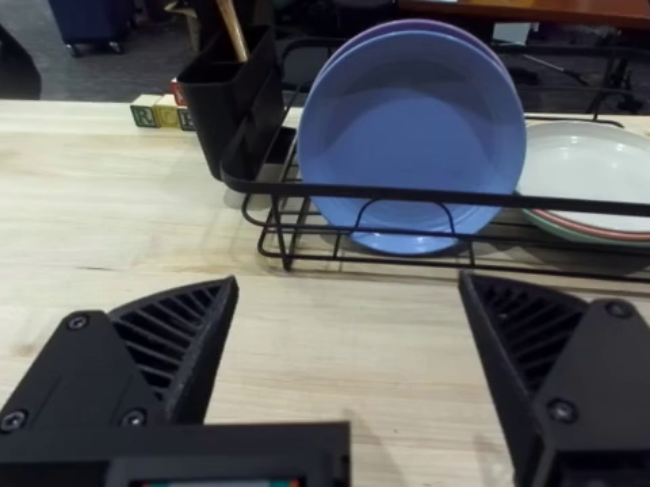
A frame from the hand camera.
Operator: What's the range from the camera to the spot at pixel (160,39)? Measure in centimetres.
Robot: 354
Operator: What's the range from the camera to the spot at pixel (417,191)? Measure in centimetres.
Robot: 33
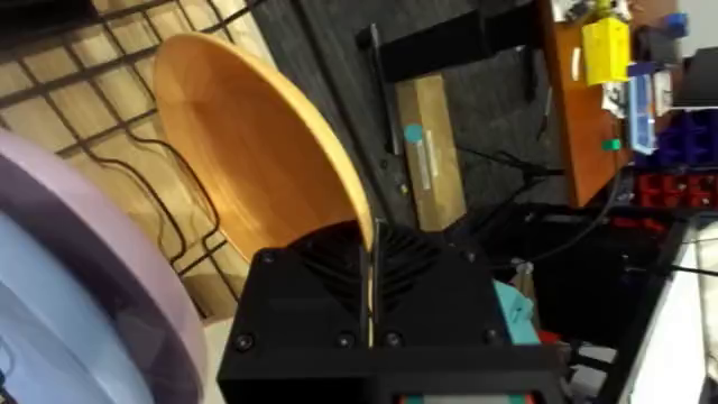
Operator: What's the range from the camera to the spot at pixel (100,331)? Measure in centimetres.
Robot: 14
Operator: What's the range from the camera to the spot at pixel (388,136)? Measure in centimetres.
Robot: 170
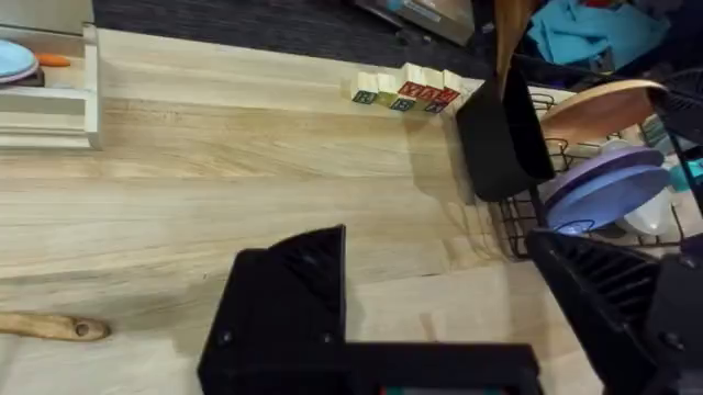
Operator: What's the range from the camera to the spot at pixel (270,210)? Measure in centimetres.
Robot: 46
Operator: What's the range from the camera to the spot at pixel (426,33)? Measure in centimetres.
Robot: 202
